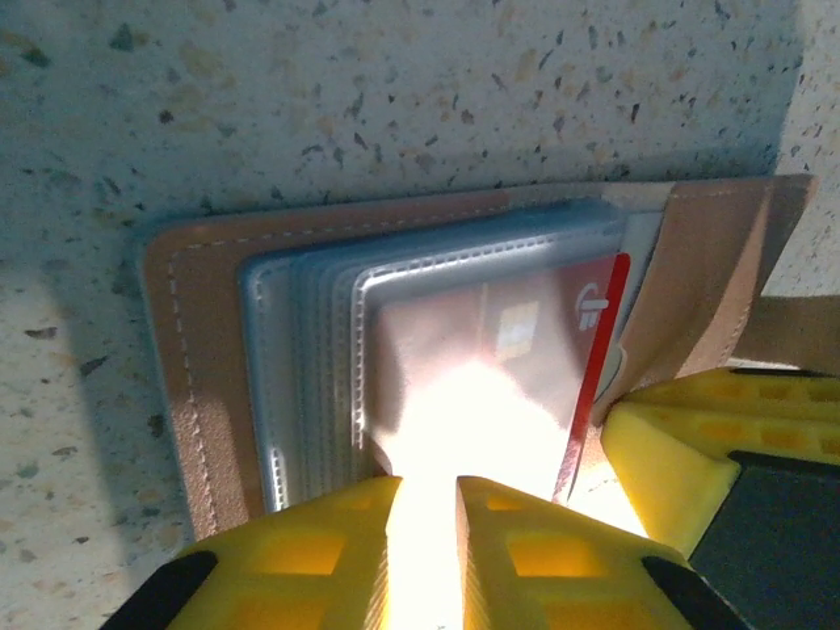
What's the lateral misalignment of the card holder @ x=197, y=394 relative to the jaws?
I'd say 3.4cm to the left.
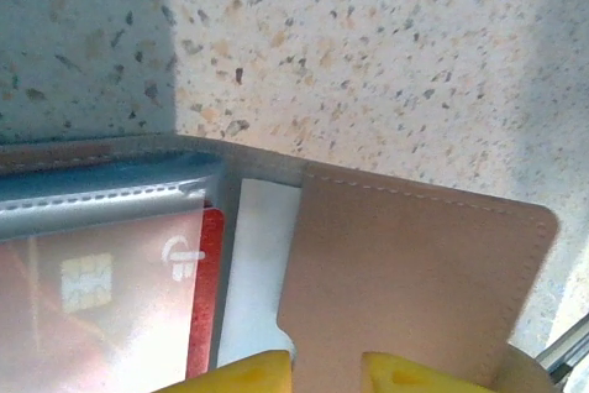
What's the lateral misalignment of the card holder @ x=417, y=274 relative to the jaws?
I'd say 2.1cm to the right.
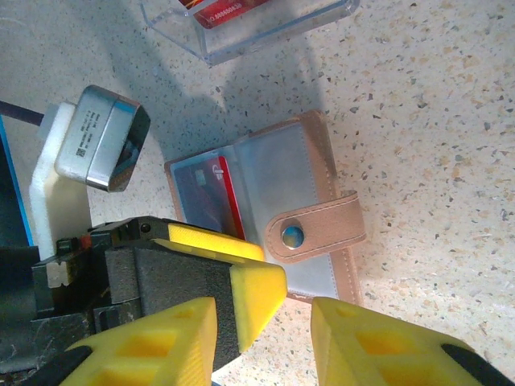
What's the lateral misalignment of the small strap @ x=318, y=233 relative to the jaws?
I'd say 2.7cm to the right.
